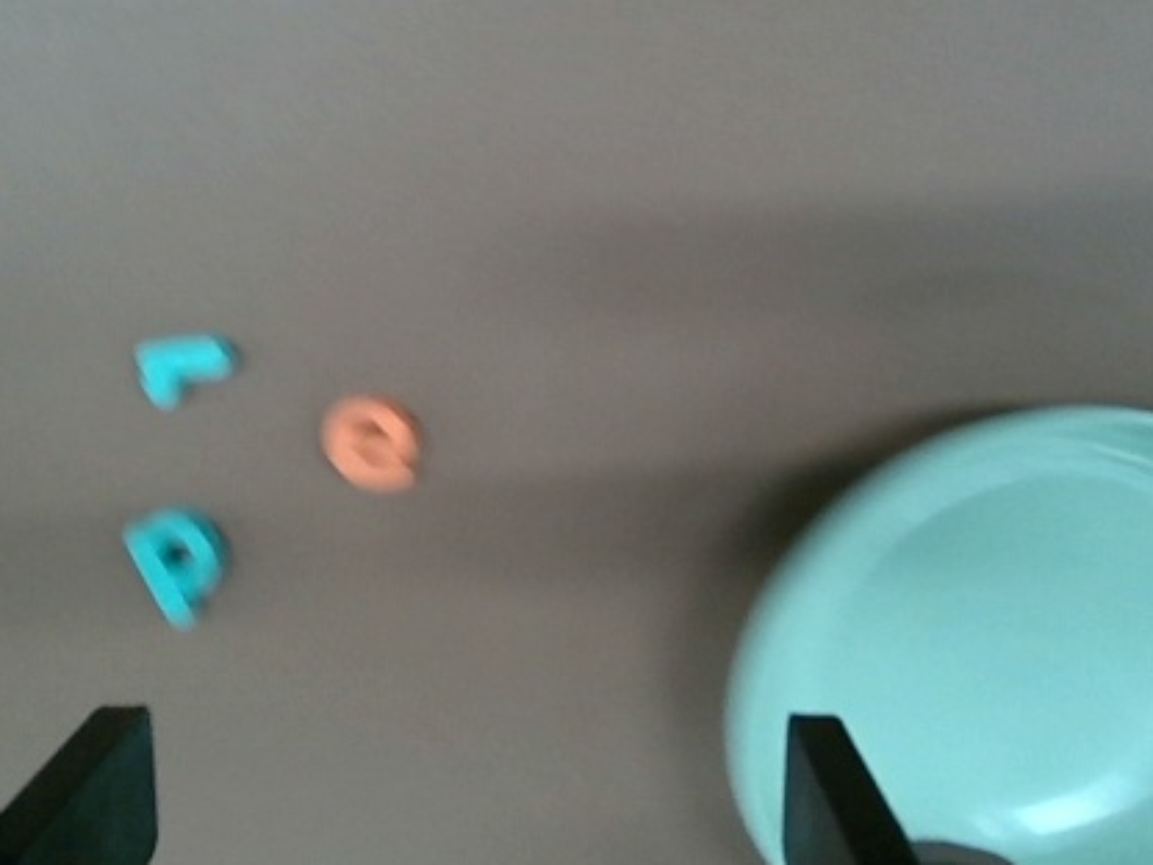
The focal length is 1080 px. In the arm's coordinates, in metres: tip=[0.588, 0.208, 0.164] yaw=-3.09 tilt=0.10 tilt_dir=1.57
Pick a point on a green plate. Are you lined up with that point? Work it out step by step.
Green plate: pixel (1071, 650)
Where the gripper would land: (511, 428)
Error right in the picture ~ 0.176 m
Error up in the picture ~ -0.075 m
Picture right, in the arm's axes = (cos(yaw), sin(yaw)) = (cos(-3.09), sin(-3.09)) = (-0.999, -0.052)
Picture up, in the arm's axes = (-sin(yaw), cos(yaw)) = (0.052, -0.999)
Move = error right * picture right + error up * picture up = 0.176 * (-0.999, -0.052) + (-0.075) * (0.052, -0.999) = (-0.180, 0.066) m
Goal = tip + move = (0.588, 0.208) + (-0.180, 0.066) = (0.408, 0.274) m
Length of the move = sqrt((-0.180)**2 + 0.066**2) = 0.192 m
Lined up (within 0.02 m)? 0.192 >= 0.02, so no
